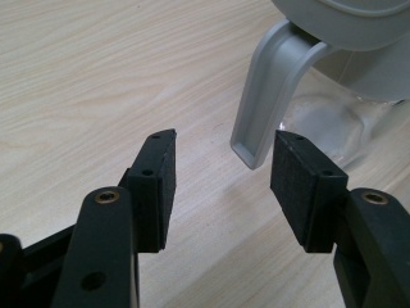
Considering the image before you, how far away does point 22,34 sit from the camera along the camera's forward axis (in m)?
0.260

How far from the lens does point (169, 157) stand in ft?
0.323

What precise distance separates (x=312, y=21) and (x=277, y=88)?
1.10 inches

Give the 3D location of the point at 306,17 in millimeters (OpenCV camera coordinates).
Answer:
(36, -48, 97)

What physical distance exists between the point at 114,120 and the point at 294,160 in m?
0.146

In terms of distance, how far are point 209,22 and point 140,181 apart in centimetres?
25.0

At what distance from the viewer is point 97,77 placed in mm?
226

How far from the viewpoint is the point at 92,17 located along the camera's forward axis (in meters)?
0.282

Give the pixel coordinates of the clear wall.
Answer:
(325,121)

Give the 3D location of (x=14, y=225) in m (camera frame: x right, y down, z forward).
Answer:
(-0.104, 0.039, 0.151)

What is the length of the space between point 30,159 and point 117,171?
0.057 metres

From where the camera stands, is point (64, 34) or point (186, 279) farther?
point (64, 34)

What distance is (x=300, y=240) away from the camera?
0.285 feet

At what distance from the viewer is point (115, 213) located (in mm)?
69

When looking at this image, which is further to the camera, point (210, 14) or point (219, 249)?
point (210, 14)

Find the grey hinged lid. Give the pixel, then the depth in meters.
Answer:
(377, 25), 0.081 meters

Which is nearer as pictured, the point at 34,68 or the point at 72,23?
the point at 34,68

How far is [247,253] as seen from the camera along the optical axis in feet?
0.483

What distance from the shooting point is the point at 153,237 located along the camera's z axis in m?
0.084
